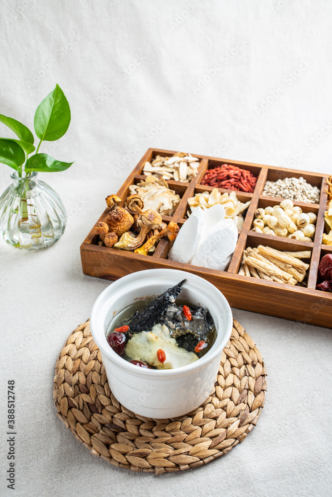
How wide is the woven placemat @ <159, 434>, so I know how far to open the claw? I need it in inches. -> Roughly 6.8 in
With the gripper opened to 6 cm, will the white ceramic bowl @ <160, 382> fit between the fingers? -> No
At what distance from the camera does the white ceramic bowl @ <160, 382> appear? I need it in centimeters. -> Roughly 43.9 cm
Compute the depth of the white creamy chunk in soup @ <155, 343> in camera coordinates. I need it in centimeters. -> Roughly 47.1 cm
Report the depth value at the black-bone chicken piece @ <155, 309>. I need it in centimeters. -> Roughly 48.7 cm
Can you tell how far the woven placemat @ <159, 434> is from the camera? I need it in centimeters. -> Roughly 47.8 cm
